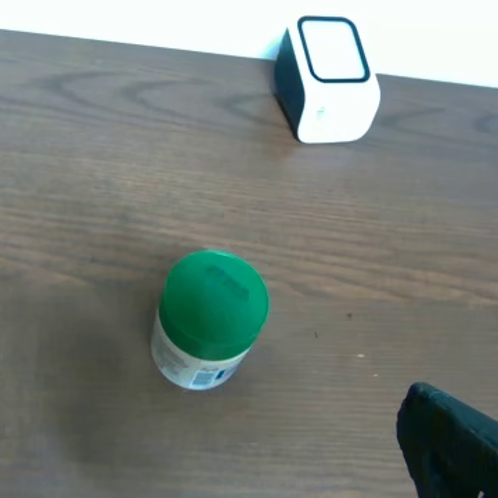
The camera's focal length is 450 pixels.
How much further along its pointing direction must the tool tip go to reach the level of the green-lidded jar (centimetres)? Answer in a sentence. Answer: Along where the gripper points, the separation between its tips and the green-lidded jar is 15.1 centimetres.
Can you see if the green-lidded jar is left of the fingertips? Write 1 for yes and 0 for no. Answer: 0
